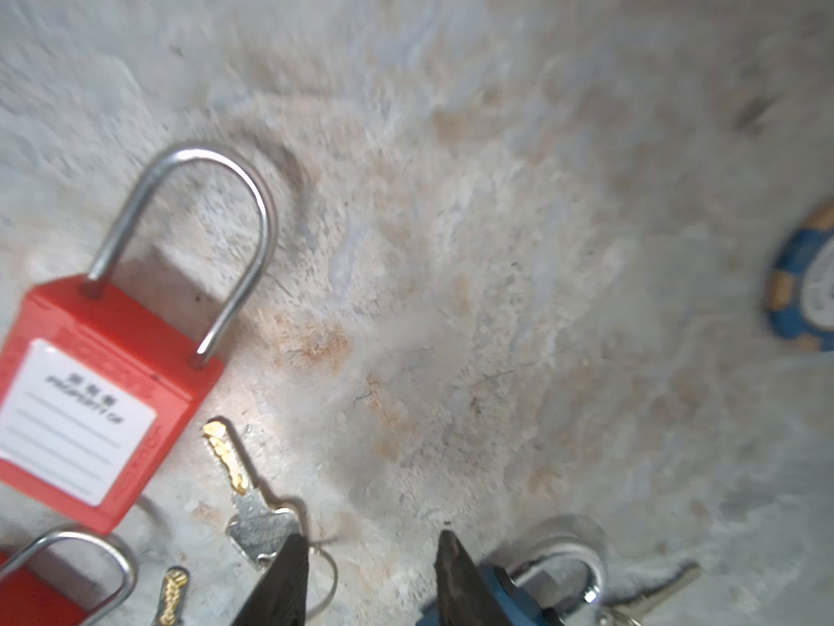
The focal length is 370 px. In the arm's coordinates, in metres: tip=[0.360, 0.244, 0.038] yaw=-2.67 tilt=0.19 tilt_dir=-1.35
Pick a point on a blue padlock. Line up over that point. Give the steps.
Blue padlock: at (521, 612)
Where the gripper would land: (354, 497)
Error right in the picture ≈ 0.052 m
Error up in the picture ≈ -0.032 m
Picture right, in the arm's axes = (cos(yaw), sin(yaw)) = (cos(-2.67), sin(-2.67)) = (-0.891, -0.454)
Picture up, in the arm's axes = (-sin(yaw), cos(yaw)) = (0.454, -0.891)
Move = error right × picture right + error up × picture up = 0.052 × (-0.891, -0.454) + (-0.032) × (0.454, -0.891) = (-0.061, 0.005) m
New position = tip + move = (0.360, 0.244) + (-0.061, 0.005) = (0.299, 0.249) m
Distance to move = √((-0.061)² + 0.005²) = 0.061 m
Already lined up (within 0.02 m)? 0.061 ≥ 0.02, so no
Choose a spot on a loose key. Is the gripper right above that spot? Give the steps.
Loose key: at (248, 491)
Where the gripper would land: (354, 497)
Error right in the picture ≈ -0.032 m
Error up in the picture ≈ 0.003 m
Picture right, in the arm's axes = (cos(yaw), sin(yaw)) = (cos(-2.67), sin(-2.67)) = (-0.891, -0.454)
Picture up, in the arm's axes = (-sin(yaw), cos(yaw)) = (0.454, -0.891)
Move = error right × picture right + error up × picture up = -0.032 × (-0.891, -0.454) + 0.003 × (0.454, -0.891) = (0.030, 0.012) m
New position = tip + move = (0.360, 0.244) + (0.030, 0.012) = (0.390, 0.256) m
Distance to move = √(0.030² + 0.012²) = 0.032 m
Lined up (within 0.02 m)? 0.032 ≥ 0.02, so no
